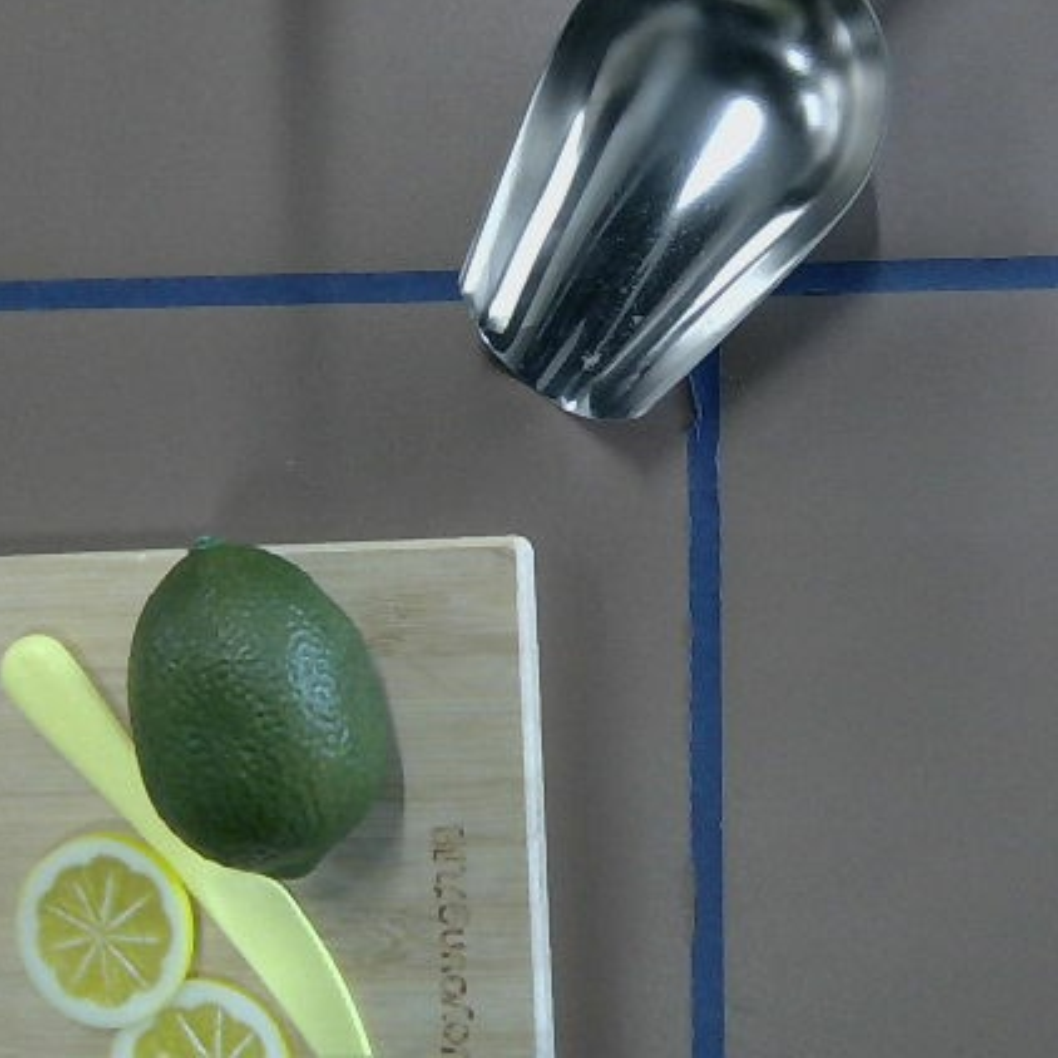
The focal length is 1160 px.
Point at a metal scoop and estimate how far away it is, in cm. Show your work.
Location: (703, 129)
Edge pixels: (554, 48), (861, 186)
Apparent size = √((861 - 554)² + (186 - 48)²) = 337 px
True size ≈ 9.6 cm
Distance = focal length × true size / apparent size = 1160 × 9.6 / 337 = 33.0 cm
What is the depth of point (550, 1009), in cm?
35.5
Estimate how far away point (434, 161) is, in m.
0.374
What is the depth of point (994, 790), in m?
0.353
